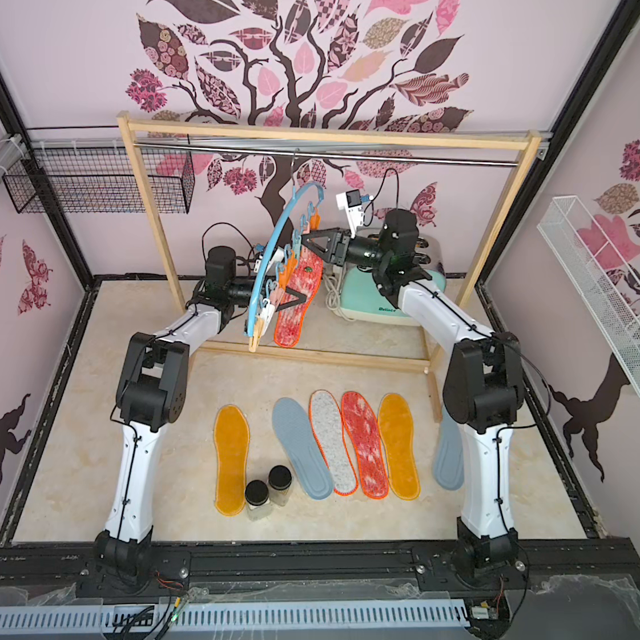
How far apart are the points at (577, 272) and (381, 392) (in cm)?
47.9
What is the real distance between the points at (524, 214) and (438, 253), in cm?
24.6
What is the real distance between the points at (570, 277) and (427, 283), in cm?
37.0
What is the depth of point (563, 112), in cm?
89.8
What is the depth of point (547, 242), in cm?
92.3
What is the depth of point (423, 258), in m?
1.041
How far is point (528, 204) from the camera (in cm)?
105.6
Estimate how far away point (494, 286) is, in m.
1.244
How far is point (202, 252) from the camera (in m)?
0.813
